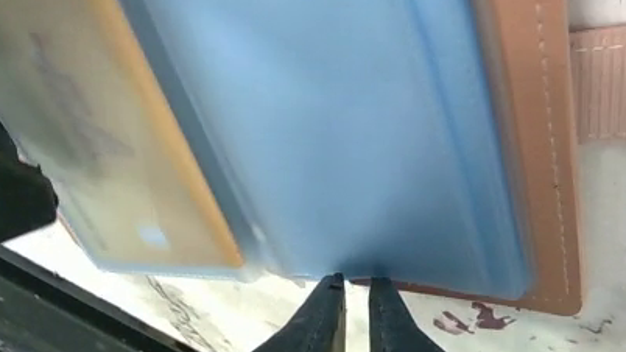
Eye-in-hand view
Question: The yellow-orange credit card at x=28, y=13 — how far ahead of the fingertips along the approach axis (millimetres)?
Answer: 35 millimetres in the pointing direction.

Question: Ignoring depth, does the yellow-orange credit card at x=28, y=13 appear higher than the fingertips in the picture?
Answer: Yes.

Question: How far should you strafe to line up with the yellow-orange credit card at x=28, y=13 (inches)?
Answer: For the yellow-orange credit card at x=28, y=13: 2.7 inches left.

